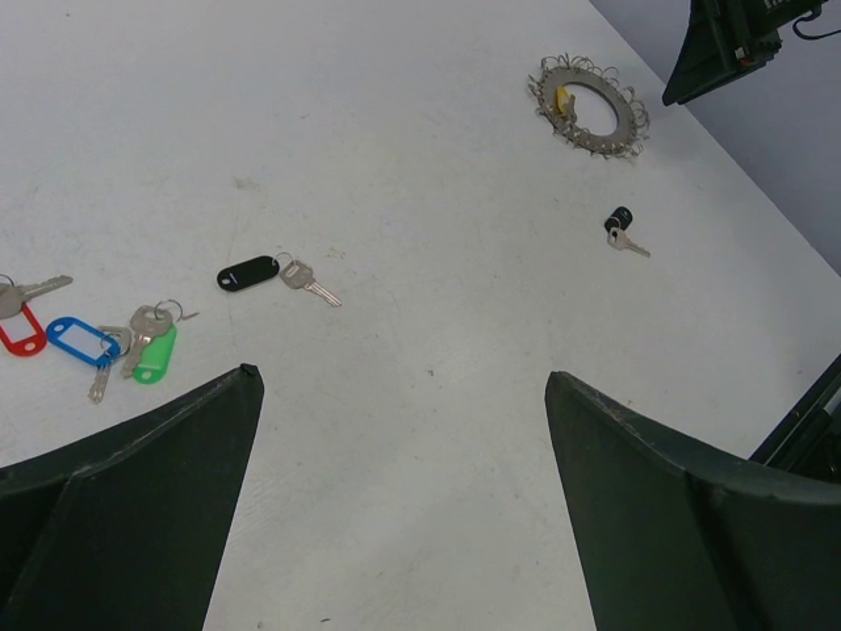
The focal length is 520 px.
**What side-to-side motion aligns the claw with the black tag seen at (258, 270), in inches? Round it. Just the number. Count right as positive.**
-5

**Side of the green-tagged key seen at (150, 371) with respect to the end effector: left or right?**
left

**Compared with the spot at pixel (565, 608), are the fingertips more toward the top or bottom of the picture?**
top

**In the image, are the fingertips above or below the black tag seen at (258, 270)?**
below

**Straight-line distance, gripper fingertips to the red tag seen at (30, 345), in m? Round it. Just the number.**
0.30

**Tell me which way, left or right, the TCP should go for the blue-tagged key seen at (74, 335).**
left

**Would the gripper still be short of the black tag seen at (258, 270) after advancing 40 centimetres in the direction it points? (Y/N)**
N

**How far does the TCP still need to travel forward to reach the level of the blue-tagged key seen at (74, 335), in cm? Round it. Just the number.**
12

